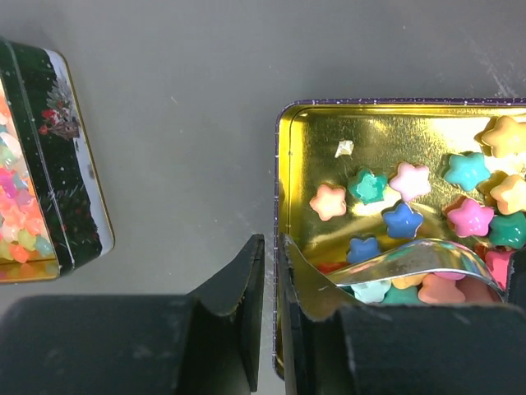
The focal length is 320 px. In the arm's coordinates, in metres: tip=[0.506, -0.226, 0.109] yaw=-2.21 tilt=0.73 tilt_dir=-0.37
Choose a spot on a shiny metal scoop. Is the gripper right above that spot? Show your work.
Shiny metal scoop: at (424, 255)
Spot straight below the gripper: (295, 208)
Gap right in the picture ~ 0.079 m
Gap up in the picture ~ -0.020 m
Picture right, in the arm's axes = (cos(yaw), sin(yaw)) = (cos(-2.21), sin(-2.21)) = (-0.597, -0.803)
Picture up, in the arm's axes = (-sin(yaw), cos(yaw)) = (0.803, -0.597)
Move = gap right * picture right + gap up * picture up = 0.079 * (-0.597, -0.803) + (-0.020) * (0.803, -0.597) = (-0.063, -0.051) m
Target = tip + move = (0.506, -0.226) + (-0.063, -0.051) = (0.443, -0.277) m
Length of the move = sqrt((-0.063)**2 + (-0.051)**2) = 0.081 m
Lined up (within 0.02 m)? 0.081 >= 0.02, so no
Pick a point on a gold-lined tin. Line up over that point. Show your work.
Gold-lined tin: at (391, 132)
Spot straight below the gripper: (295, 208)
Gap right in the picture ~ 0.059 m
Gap up in the picture ~ 0.050 m
Picture right, in the arm's axes = (cos(yaw), sin(yaw)) = (cos(-2.21), sin(-2.21)) = (-0.597, -0.803)
Picture up, in the arm's axes = (-sin(yaw), cos(yaw)) = (0.803, -0.597)
Move = gap right * picture right + gap up * picture up = 0.059 * (-0.597, -0.803) + 0.050 * (0.803, -0.597) = (0.005, -0.077) m
Target = tip + move = (0.506, -0.226) + (0.005, -0.077) = (0.511, -0.303) m
Length of the move = sqrt(0.005**2 + (-0.077)**2) = 0.077 m
Lined up to begin with (within 0.02 m)? 0.077 >= 0.02, so no
